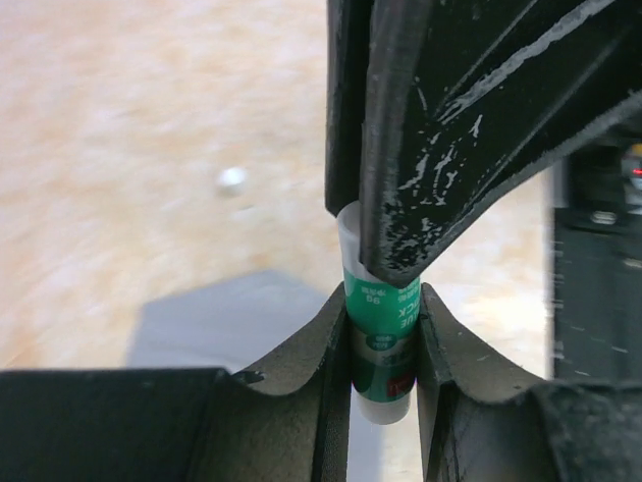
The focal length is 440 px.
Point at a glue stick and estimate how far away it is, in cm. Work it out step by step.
Location: (383, 306)
Opposite edges: (349, 315), (418, 308)
Size in the image = sqrt((418 - 349)^2 + (315 - 308)^2) = 69 px
True size: about 1.8 cm
Depth = focal length * true size / size in the image = 440 * 1.8 / 69 = 11.5 cm
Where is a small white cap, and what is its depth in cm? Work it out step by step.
Location: (383, 413)
Opposite edges: (360, 409), (408, 408)
Size in the image = sqrt((408 - 360)^2 + (409 - 408)^2) = 48 px
True size: about 1.5 cm
Depth = focal length * true size / size in the image = 440 * 1.5 / 48 = 13.8 cm
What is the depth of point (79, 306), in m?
0.38
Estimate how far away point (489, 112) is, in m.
0.08
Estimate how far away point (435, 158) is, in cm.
7.9
